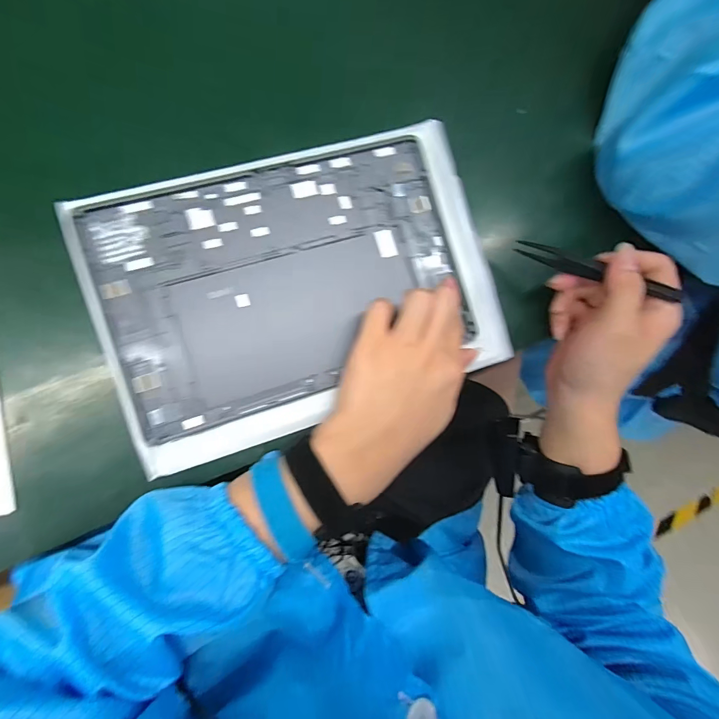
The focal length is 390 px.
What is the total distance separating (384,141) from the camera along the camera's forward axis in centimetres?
30.2

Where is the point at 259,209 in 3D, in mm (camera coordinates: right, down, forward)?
(-73, -110, 285)

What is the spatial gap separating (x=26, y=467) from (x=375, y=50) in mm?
448

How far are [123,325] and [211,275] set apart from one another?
6.8 cm

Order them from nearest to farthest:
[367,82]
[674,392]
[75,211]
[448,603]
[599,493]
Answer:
[448,603] → [75,211] → [599,493] → [367,82] → [674,392]

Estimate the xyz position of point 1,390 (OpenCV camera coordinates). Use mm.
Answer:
(-236, 20, 256)

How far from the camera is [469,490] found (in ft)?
1.52

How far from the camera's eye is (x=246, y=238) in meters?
0.28

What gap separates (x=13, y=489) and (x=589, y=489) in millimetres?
411

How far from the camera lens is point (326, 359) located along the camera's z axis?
0.29m

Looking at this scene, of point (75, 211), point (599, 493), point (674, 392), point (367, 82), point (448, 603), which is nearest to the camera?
point (448, 603)

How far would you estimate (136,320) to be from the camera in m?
0.27

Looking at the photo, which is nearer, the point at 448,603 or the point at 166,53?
the point at 448,603

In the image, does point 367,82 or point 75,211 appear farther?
point 367,82

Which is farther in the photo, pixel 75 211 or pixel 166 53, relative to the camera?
pixel 166 53

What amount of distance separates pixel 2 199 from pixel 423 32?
1.203 ft

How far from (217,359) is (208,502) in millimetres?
97

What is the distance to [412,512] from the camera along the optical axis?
0.43 meters

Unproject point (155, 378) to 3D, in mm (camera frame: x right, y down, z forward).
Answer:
(-141, 13, 268)

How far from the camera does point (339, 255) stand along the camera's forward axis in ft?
0.96

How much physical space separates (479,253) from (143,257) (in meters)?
0.25

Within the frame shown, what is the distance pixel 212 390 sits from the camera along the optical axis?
0.28 meters

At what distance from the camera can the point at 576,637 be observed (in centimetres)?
30.1
